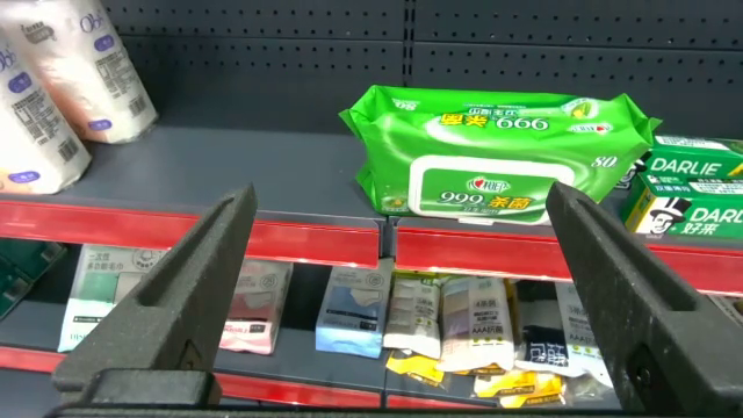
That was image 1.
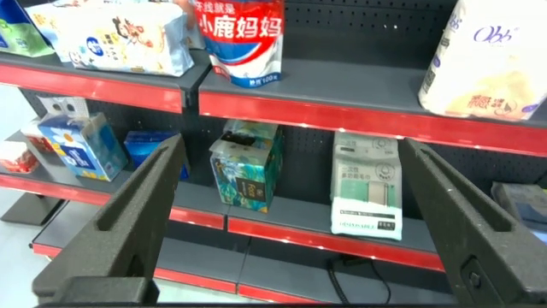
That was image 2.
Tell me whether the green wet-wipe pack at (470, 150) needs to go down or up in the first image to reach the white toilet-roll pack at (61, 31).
Up.
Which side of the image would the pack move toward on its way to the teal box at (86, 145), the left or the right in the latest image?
Left.
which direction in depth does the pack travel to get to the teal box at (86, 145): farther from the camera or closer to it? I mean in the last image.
Farther.
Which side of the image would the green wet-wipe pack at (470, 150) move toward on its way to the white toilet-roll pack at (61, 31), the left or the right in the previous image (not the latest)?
Left.
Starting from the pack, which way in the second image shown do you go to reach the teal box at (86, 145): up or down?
Down.
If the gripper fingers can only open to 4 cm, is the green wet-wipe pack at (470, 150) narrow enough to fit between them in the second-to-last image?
No.
